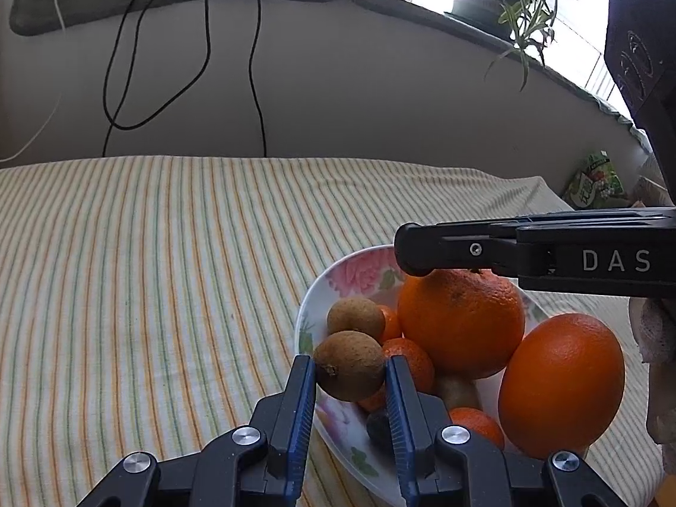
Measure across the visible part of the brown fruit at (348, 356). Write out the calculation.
Actual size ≈ 2.4 cm
Opposite edges: (344, 331), (355, 401)
Size in pixels = sqrt((355 - 344)^2 + (401 - 331)^2) = 71 px
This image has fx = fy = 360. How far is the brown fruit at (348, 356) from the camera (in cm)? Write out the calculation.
Depth = focal length * actual size / size in pixels = 360 * 2.4 / 71 = 12.2 cm
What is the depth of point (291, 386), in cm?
10.3
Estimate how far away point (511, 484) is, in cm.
6.3
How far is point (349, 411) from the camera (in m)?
0.153
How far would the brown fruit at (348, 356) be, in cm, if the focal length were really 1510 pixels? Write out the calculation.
Depth = focal length * actual size / size in pixels = 1510 * 2.4 / 71 = 51.0 cm
